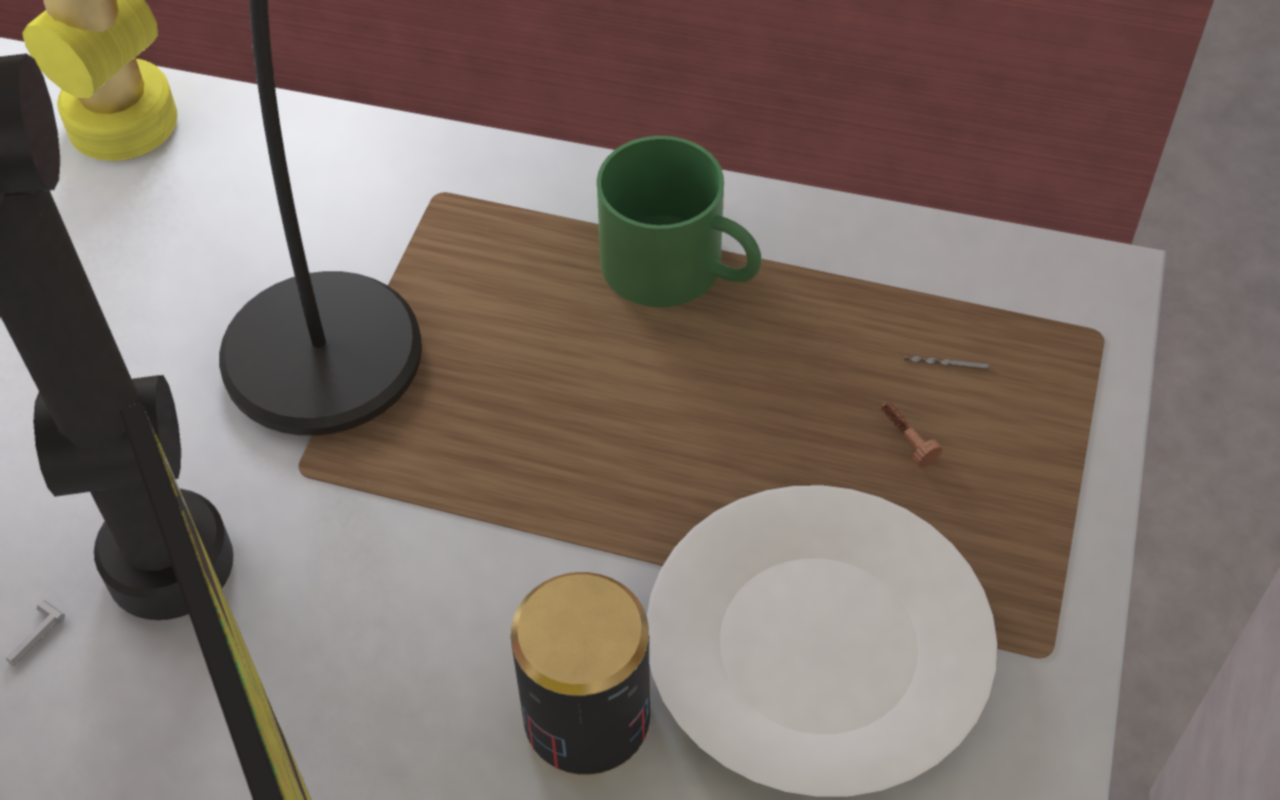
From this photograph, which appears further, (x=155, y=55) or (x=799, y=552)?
(x=155, y=55)

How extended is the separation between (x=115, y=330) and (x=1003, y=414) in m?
0.609

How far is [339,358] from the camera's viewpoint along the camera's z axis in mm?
1108

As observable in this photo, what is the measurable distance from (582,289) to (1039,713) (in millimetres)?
426

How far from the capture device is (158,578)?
3.249 feet

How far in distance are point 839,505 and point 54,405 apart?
1.533ft

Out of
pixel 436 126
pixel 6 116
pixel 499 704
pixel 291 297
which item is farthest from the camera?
pixel 436 126

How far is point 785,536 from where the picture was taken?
103.1 centimetres

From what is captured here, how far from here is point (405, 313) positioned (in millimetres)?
1130

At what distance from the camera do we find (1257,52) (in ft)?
8.420

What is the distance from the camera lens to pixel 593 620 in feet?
2.904

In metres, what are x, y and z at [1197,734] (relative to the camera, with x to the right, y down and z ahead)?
(0.559, 0.335, 1.662)

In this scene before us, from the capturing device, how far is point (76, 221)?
3.972 ft

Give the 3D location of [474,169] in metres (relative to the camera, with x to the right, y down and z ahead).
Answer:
(-0.123, -0.172, 1.237)

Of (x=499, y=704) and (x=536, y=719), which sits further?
(x=499, y=704)

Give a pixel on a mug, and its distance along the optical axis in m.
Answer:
(666,197), 1.184 m

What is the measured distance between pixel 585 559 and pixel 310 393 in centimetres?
21.7

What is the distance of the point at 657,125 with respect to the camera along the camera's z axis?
1553 millimetres
